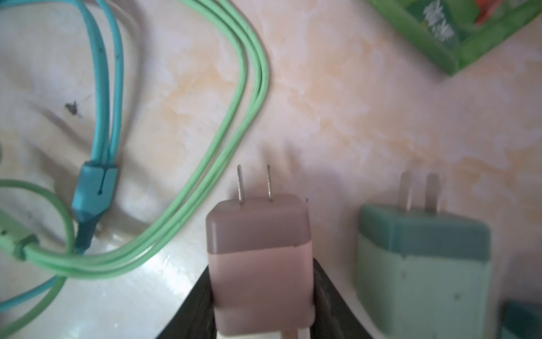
From the camera, how far is pixel (314, 37)? Reply in plain English.
10.1 centimetres from the camera.

Quick one: depth of pixel (79, 87)? Reply in plain English.
I'd estimate 10.5 centimetres.

How far off is pixel (66, 266) from whoever took this picture? Reply in plain English.
Looks like 8.4 centimetres.

Quick one: depth of pixel (102, 127)? Reply in plain English.
It's 9.2 centimetres away.

What depth would a depth sensor at the camera report for pixel (469, 184)? Reply in plain English.
About 9.7 centimetres from the camera.

Quick one: depth of pixel (163, 225)? Reply in plain English.
I'd say 9.9 centimetres.

what depth is pixel (356, 99) at
Reply in plain English.
Maybe 10.0 centimetres.

